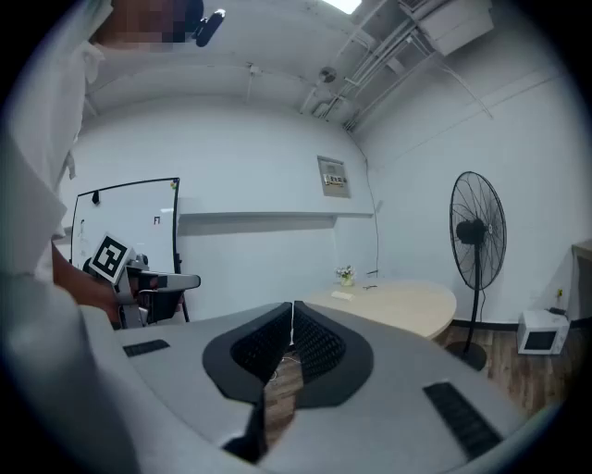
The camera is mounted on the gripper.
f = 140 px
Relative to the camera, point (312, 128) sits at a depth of 65.4 inches.
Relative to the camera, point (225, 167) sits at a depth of 45.5 inches.
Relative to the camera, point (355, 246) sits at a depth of 65.8 inches.
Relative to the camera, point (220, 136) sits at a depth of 46.1 inches.
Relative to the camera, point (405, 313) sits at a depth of 18.1 inches.
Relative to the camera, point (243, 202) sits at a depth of 46.5 inches.
